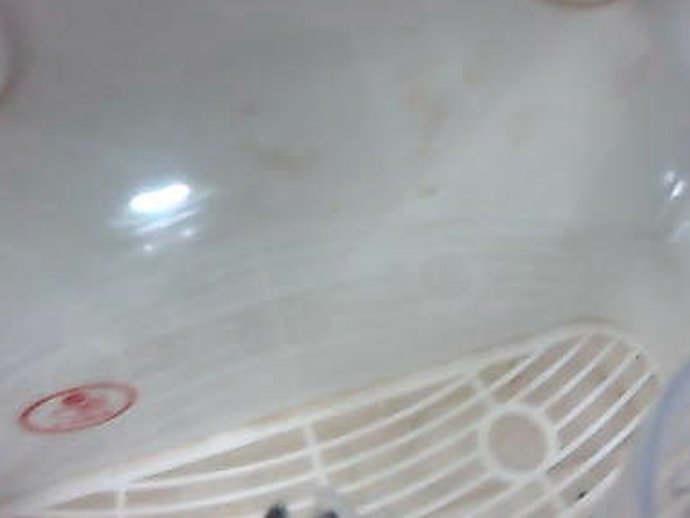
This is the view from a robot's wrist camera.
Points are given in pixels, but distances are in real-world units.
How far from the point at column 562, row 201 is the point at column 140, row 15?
11.7 cm
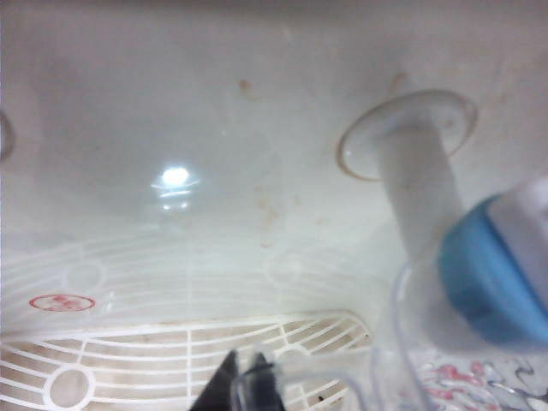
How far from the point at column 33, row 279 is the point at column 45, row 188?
7.0 cm
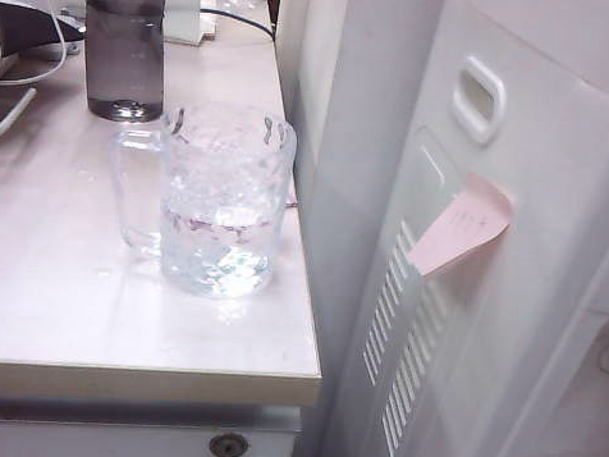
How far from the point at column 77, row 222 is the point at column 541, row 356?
31.1 cm
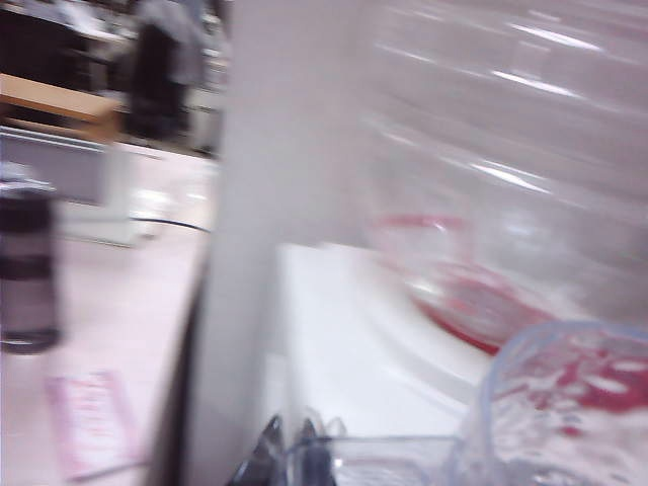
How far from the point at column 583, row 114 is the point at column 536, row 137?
3.6 cm
